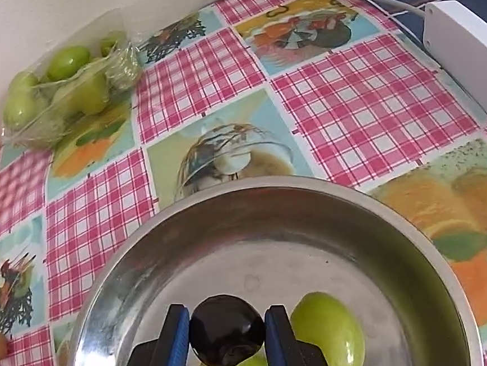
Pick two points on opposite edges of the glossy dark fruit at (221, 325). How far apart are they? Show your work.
Physical size ≈ 2.7 cm
Edge pixels: (204, 299), (245, 360)
Apparent size = √((245 - 204)² + (360 - 299)²) = 73 px
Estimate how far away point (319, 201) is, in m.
0.186
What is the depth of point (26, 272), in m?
0.299
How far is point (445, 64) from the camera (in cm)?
21.3
